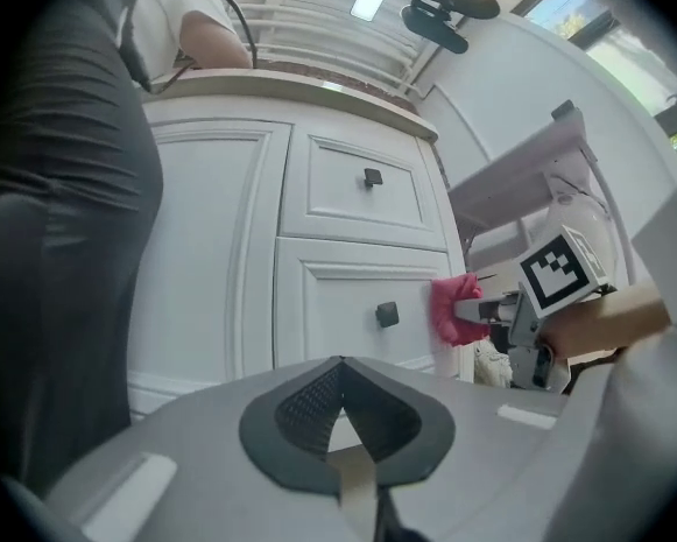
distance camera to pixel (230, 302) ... 17.5 cm
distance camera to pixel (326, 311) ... 20.5 cm
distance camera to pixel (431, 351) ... 24.0 cm
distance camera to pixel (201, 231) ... 18.1 cm
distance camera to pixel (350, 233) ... 23.7 cm
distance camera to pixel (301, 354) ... 18.3 cm
